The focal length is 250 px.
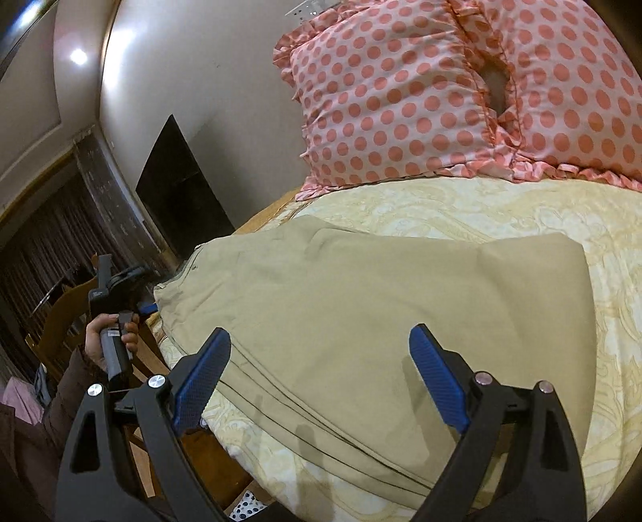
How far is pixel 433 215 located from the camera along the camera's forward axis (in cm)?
27.7

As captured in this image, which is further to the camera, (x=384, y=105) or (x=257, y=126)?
(x=257, y=126)

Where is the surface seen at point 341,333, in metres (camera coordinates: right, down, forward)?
(0.016, 0.054, 0.187)

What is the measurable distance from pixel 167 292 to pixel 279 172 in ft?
1.857

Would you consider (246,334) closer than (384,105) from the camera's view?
Yes

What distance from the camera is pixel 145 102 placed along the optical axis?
0.948 meters

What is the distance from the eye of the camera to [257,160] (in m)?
0.841

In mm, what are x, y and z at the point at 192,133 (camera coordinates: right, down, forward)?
(-600, -610, 924)

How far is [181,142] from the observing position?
74.1 centimetres

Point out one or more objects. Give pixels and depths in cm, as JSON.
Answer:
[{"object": "pink polka-dot pillow", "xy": [441, 92], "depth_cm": 30.6}]

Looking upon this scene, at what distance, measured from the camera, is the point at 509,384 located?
93 millimetres

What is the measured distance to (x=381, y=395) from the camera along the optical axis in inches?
5.10

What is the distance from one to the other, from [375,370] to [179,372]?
11.7cm

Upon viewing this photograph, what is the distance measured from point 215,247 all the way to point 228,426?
0.369 meters

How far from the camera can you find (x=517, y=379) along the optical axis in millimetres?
93

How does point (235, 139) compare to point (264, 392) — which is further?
point (235, 139)

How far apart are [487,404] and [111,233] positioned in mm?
3014

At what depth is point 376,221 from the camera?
0.328 meters
